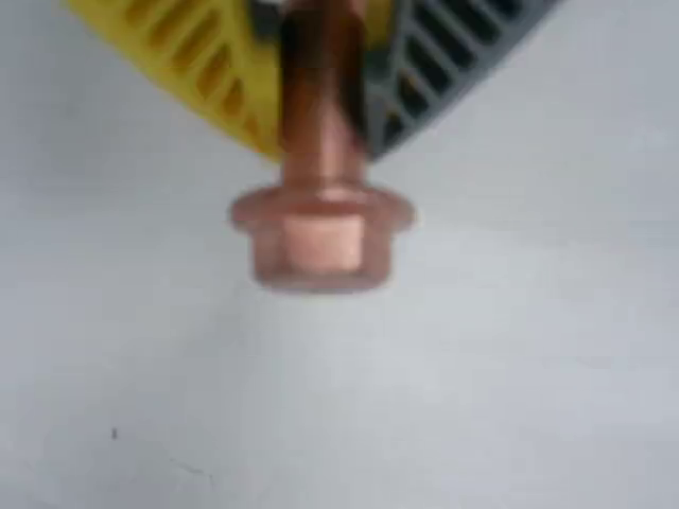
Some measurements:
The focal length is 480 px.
From where the camera stands, is point (230, 280) or point (469, 369) closer? Answer in a sentence. The nearer to the camera, of point (230, 280) and point (469, 369), is point (469, 369).
Estimate the distance between the camera and point (660, 234). Answer in a sentence. The camera sees point (660, 234) at a depth of 20.6 centimetres.
Say the depth of point (429, 424). Answer in a sentence. Point (429, 424) has a depth from the camera of 18.2 centimetres.
How far from point (230, 280) is point (659, 463)? Answer in a sentence. Going straight from point (659, 463) to point (230, 280) covers 18.0 centimetres.
Distance of point (408, 312) from the lens? Answer in a sentence. Relative to the camera, point (408, 312) sits at a depth of 20.5 centimetres.
How much is the distance from point (660, 234) to point (469, 369)? Answer in a sentence. Measured in 3D, the distance from point (660, 234) to point (469, 369) is 10.3 centimetres.
